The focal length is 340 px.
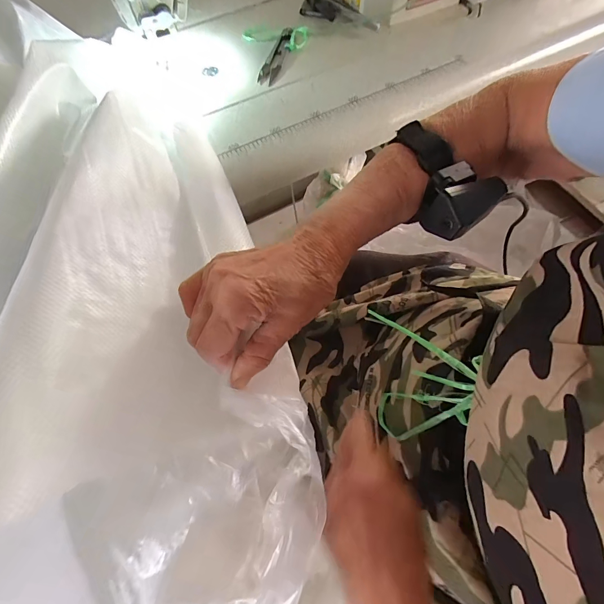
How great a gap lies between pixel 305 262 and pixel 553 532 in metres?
0.193

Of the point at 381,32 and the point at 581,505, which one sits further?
the point at 381,32

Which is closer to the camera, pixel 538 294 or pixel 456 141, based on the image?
pixel 538 294

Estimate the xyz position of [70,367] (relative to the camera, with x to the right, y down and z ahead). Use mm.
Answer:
(-132, 37, 196)

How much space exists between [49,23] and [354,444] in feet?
1.861

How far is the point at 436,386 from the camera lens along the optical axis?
29.1 cm

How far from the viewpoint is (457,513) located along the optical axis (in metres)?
0.271

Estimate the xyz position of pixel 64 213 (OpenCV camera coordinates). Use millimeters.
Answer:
(-160, -60, 232)

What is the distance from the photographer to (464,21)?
1.377 ft

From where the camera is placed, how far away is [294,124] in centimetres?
37.7

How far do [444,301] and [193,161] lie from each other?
30.4 cm

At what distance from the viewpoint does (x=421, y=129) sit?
26.3 centimetres

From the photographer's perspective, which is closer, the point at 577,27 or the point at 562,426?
the point at 562,426

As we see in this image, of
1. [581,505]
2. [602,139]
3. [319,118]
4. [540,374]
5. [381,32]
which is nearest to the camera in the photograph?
[581,505]

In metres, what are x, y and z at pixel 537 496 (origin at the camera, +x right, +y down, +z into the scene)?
(0.119, 0.098, 0.174)

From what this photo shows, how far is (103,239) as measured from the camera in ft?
0.802

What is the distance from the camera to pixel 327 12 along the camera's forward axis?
0.435m

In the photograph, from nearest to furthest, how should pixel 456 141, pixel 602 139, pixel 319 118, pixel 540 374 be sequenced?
pixel 540 374 → pixel 602 139 → pixel 456 141 → pixel 319 118

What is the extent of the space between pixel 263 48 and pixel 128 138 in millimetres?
248

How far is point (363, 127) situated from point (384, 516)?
0.377 meters

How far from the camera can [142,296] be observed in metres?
0.250

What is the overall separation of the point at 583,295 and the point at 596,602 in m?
0.151

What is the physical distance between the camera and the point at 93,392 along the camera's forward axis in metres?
0.199
